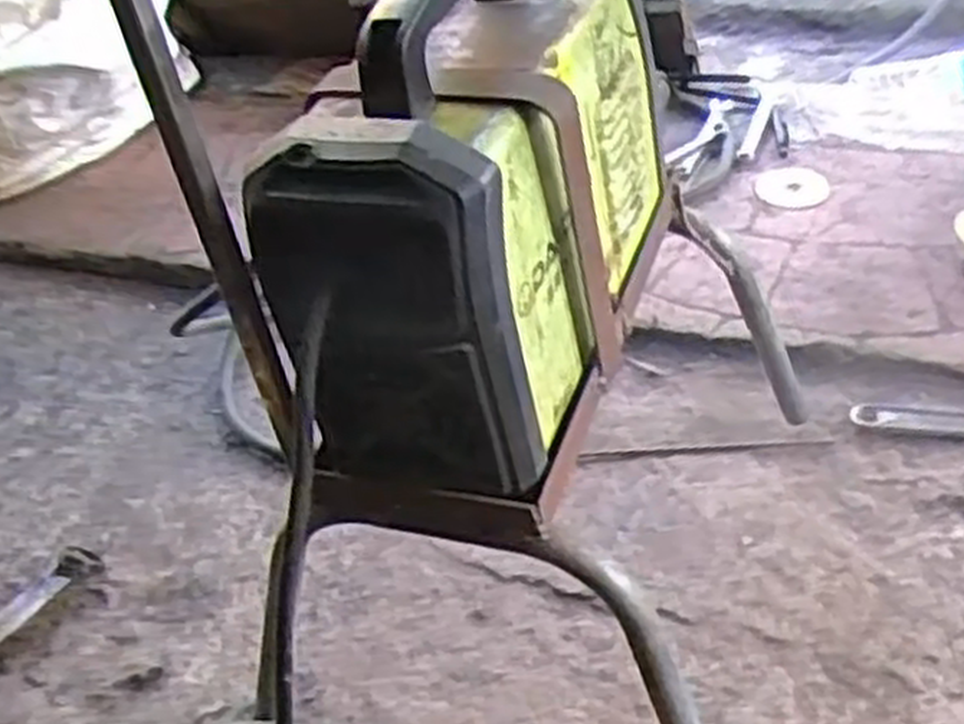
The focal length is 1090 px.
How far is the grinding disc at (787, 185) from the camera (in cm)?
117.9
